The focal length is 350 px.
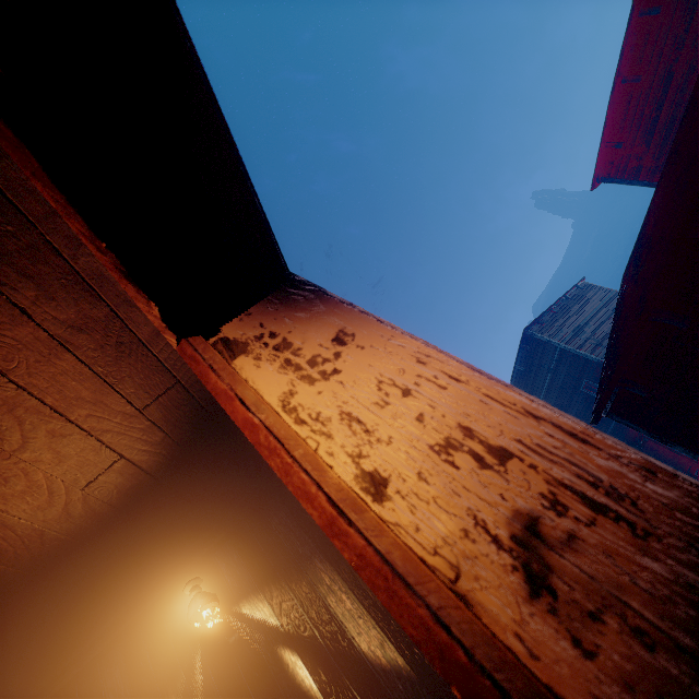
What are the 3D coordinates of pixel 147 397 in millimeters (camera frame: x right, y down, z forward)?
(-1499, 353, 2600)

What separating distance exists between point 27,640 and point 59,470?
1.66 metres

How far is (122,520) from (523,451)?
3.50 meters

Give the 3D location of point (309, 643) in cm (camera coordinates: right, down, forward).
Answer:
(-33, 242, 288)

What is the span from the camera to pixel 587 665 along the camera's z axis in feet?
0.96

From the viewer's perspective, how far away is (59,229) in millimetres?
1876

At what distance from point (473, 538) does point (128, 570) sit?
156 inches

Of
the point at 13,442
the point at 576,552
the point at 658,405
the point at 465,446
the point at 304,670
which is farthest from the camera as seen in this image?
the point at 658,405

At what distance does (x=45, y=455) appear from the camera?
231 cm

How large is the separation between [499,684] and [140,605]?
430cm

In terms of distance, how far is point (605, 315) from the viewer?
72.7 feet

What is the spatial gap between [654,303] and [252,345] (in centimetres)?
676

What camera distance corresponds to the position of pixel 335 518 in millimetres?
415

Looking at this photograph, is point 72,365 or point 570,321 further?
point 570,321

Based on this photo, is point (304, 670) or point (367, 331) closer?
point (367, 331)

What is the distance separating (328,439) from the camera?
0.50 m

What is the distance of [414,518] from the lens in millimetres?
404

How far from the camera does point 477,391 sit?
499mm

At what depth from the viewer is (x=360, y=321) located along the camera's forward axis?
66cm

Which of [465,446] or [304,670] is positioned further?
[304,670]

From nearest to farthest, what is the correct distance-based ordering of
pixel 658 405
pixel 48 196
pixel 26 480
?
pixel 48 196 → pixel 26 480 → pixel 658 405

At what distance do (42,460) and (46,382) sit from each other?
0.58 metres

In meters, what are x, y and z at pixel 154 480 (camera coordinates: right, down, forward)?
(-1.65, 1.10, 2.95)
